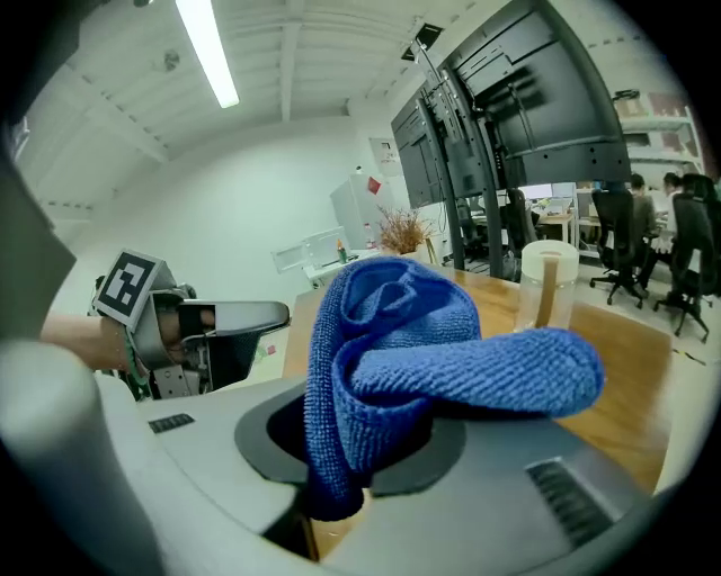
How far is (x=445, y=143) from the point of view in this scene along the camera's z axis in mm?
590

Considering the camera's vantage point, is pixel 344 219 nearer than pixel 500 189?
No

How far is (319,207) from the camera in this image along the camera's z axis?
1984 millimetres

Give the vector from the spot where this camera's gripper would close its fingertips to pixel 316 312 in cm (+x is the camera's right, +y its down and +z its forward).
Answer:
(-13.6, 3.5, 46.5)

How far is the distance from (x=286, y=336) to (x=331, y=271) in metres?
1.32

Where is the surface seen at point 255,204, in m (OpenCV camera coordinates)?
(-1.232, -0.997, 1.758)

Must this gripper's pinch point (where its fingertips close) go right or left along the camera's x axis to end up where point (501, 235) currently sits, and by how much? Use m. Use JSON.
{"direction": "right", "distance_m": 0.528}

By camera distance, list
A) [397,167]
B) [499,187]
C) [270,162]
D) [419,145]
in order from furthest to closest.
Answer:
[397,167], [270,162], [419,145], [499,187]

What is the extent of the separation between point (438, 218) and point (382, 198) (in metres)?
1.24

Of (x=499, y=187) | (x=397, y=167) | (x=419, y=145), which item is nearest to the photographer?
(x=499, y=187)

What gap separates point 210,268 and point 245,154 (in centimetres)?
149.2

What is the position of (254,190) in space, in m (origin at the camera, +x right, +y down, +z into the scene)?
(-1.249, -1.163, 1.715)

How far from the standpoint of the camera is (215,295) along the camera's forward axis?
1.82 meters

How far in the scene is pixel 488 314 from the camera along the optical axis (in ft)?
0.96

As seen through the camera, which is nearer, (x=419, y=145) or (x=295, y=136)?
(x=419, y=145)

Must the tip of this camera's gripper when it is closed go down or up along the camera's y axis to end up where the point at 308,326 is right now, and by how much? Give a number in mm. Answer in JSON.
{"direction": "down", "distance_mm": 64}

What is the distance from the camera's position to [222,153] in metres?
1.47

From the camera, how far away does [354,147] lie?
1912 mm

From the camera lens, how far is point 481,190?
1.775 ft

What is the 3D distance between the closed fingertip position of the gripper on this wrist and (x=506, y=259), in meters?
0.80

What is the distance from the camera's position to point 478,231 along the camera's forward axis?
230.1cm

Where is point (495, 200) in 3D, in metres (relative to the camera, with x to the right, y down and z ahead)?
(0.474, -0.297, 0.456)

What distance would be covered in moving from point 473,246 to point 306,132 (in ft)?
9.60

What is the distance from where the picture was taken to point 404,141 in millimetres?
894

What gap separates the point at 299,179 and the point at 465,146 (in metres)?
1.92

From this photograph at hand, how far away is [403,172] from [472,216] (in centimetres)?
196.1

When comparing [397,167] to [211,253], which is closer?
[211,253]
